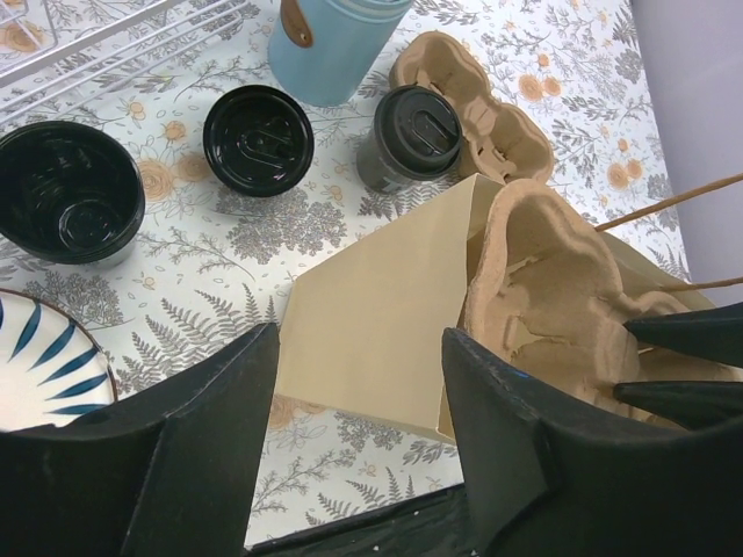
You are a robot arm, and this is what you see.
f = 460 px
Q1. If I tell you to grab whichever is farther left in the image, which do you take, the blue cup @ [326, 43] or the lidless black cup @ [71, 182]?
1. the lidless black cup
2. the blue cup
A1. 1.

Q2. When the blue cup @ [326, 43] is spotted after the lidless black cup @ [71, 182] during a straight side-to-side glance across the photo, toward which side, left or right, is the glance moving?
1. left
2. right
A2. 2.

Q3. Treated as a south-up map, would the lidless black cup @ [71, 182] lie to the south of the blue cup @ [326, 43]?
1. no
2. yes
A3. 1.

